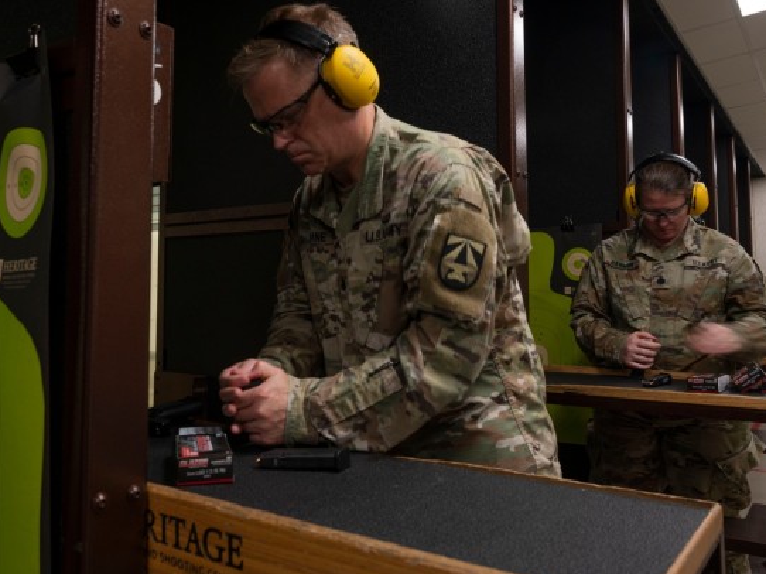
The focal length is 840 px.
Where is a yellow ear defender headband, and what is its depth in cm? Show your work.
Position in the image: (334, 62)
Opposite edges: (277, 20), (375, 96)
Size in the image = sqrt((375 - 277)^2 + (96 - 20)^2) = 124 px
True size: about 21.3 cm
Depth = focal length * true size / size in the image = 840 * 21.3 / 124 = 144.3 cm
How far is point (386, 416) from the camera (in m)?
1.31
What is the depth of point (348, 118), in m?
1.51
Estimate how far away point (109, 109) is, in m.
1.10
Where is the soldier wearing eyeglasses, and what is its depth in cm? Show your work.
Position in the image: (385, 272)
Opposite edges: (296, 4), (448, 458)
Size in the image = sqrt((448 - 296)^2 + (458 - 4)^2) = 479 px
True size: about 82.3 cm
Depth = focal length * true size / size in the image = 840 * 82.3 / 479 = 144.3 cm
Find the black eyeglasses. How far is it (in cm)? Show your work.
Position in the image: (284, 115)
Opposite edges: (260, 133), (318, 85)
Size in the image = sqrt((318 - 260)^2 + (133 - 85)^2) = 75 px
True size: about 13.4 cm
Depth = focal length * true size / size in the image = 840 * 13.4 / 75 = 150.1 cm
